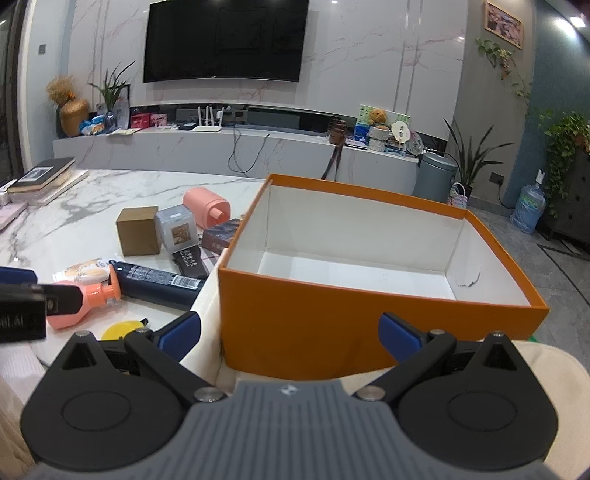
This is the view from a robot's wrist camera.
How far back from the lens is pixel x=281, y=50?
Roughly 149 cm from the viewpoint.

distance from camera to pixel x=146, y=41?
It's roughly 142 cm from the lens.

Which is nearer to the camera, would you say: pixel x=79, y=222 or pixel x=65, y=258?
Should be pixel x=65, y=258.

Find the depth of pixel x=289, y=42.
145 cm or so.

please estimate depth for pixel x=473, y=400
That's 5 cm.

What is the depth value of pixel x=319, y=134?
The camera is 185 cm from pixel x=319, y=134.

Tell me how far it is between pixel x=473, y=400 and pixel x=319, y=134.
Somewhere around 201 cm.

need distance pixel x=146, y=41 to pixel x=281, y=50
Looks like 106 cm.

